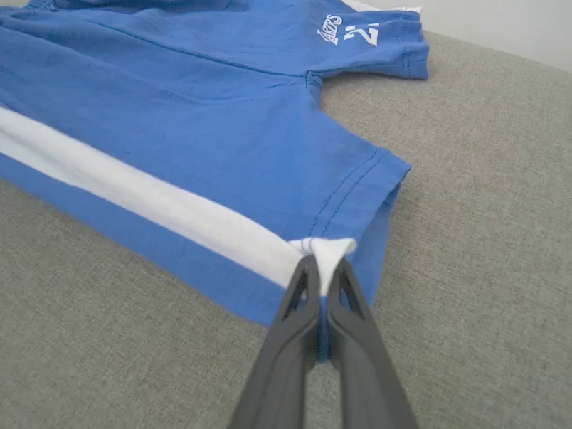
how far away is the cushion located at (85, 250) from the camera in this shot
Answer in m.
I'd estimate 0.186 m.
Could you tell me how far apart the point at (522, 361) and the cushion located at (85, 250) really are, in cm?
20.9 cm or so.
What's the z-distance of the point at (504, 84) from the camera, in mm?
Maybe 244 mm.
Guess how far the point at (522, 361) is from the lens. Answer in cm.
Roughly 13.1 cm from the viewpoint.
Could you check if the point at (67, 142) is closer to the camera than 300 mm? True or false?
True.
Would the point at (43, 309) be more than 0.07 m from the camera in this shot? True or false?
True.
